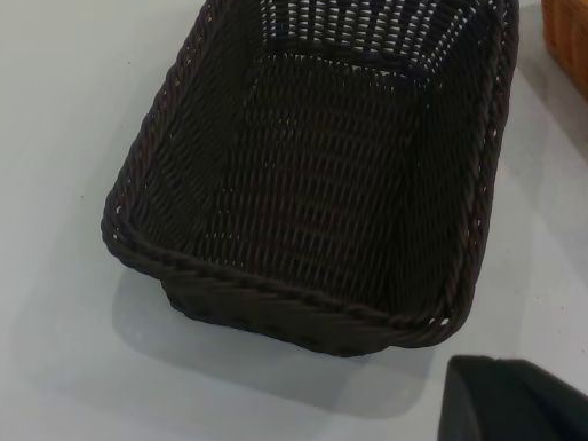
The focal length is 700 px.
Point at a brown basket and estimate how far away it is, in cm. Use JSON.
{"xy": [302, 193], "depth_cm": 50.3}
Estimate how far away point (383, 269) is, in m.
0.47
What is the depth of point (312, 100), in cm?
55.9
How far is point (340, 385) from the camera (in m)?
0.44
